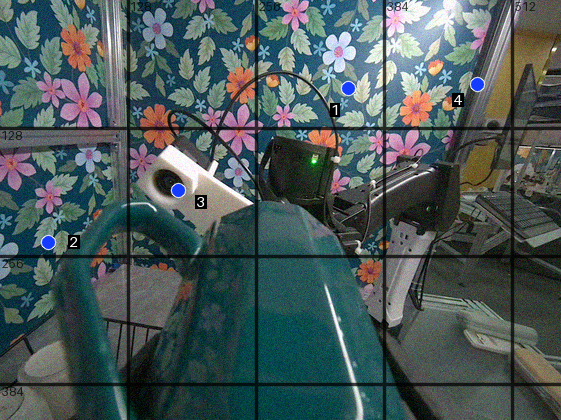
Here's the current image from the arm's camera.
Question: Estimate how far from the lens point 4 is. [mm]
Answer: 654 millimeters from the camera.

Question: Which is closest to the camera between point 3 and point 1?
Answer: The nearer one is point 3.

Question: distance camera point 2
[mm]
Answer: Depth: 548 millimeters.

